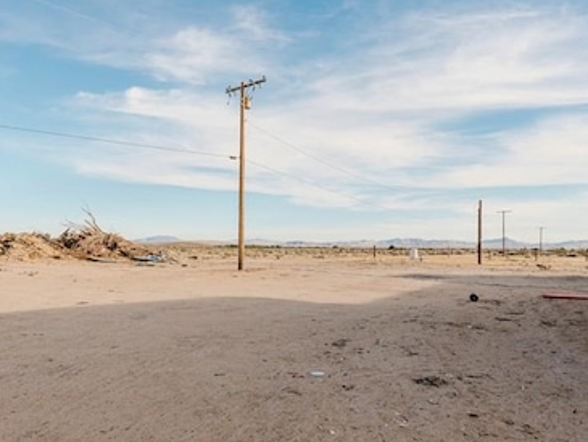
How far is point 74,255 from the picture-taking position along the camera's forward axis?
86.6 feet

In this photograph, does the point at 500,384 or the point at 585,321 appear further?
the point at 585,321

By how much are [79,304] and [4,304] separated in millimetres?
1609

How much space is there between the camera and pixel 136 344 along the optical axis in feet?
23.4

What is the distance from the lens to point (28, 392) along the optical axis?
4.86 meters

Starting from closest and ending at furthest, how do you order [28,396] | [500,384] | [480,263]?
[28,396], [500,384], [480,263]

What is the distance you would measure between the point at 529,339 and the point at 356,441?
5.46 meters

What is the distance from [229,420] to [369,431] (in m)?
1.19

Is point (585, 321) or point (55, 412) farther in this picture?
point (585, 321)

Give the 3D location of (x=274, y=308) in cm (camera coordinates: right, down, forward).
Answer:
(-46, 196, 1107)

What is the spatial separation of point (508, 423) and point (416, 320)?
5.42 m

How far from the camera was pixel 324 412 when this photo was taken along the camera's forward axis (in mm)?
4591

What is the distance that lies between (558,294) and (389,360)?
393 inches

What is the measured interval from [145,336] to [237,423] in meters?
3.92

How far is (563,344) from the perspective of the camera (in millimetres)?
8064

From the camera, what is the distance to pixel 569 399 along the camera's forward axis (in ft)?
17.2

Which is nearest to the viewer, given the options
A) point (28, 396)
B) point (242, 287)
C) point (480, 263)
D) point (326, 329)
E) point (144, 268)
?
point (28, 396)

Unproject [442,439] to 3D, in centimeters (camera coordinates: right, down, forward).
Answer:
(116, 174, 407)

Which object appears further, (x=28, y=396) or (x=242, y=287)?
(x=242, y=287)

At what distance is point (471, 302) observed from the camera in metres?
12.8

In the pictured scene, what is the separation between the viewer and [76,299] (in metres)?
11.8

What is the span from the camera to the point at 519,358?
6.98 meters

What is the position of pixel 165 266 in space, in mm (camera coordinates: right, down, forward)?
(-6449, 2324, 24478)
